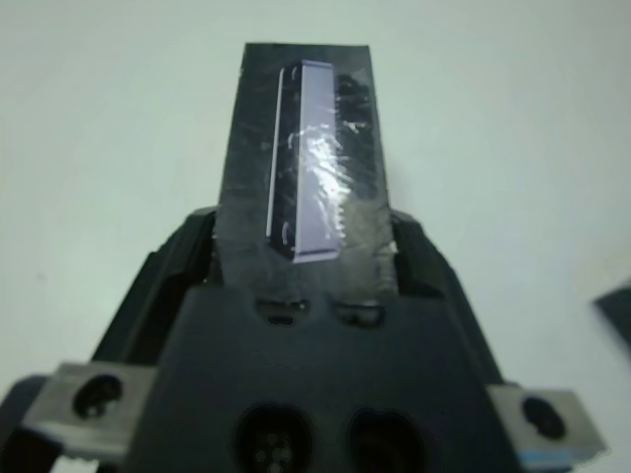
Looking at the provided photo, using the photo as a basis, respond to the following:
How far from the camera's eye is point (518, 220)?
0.176 meters

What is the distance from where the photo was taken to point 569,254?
0.168 m

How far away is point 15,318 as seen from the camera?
0.395 feet

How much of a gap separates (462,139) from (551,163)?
60 millimetres

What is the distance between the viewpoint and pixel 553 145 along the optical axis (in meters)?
0.216

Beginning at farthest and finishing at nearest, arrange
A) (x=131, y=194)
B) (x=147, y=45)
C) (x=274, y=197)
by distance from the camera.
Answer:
(x=147, y=45), (x=131, y=194), (x=274, y=197)

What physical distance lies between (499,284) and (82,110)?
0.273m

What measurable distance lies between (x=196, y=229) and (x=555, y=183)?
0.722ft

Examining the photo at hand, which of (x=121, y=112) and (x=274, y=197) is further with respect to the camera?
(x=121, y=112)

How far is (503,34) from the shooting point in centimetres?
30.1

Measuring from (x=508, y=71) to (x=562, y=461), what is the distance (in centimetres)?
31.0

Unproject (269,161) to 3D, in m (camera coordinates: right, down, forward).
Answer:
(-0.015, -0.025, 0.097)

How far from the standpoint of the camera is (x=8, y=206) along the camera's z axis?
0.147 meters

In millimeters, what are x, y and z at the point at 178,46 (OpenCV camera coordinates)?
(-113, -157, 238)

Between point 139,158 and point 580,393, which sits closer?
point 580,393

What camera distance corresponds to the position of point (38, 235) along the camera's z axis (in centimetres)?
14.1

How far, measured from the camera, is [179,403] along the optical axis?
0.040 m

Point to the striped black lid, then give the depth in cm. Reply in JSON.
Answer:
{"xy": [307, 158], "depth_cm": 9.8}
